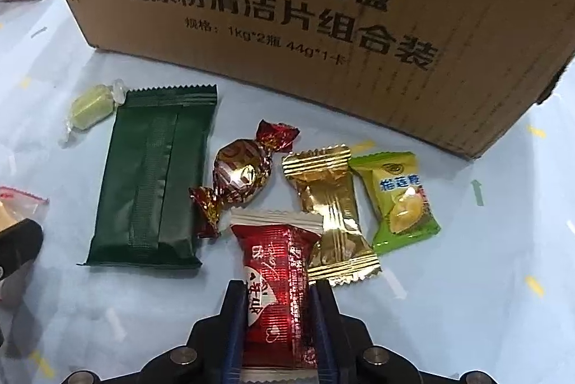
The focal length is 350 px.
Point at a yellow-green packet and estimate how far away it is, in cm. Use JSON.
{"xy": [389, 176], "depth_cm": 13.4}
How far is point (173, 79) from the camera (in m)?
0.168
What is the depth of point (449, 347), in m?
0.120
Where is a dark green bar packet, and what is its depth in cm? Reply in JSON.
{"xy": [159, 136], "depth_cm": 14.8}
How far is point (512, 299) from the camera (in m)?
0.126
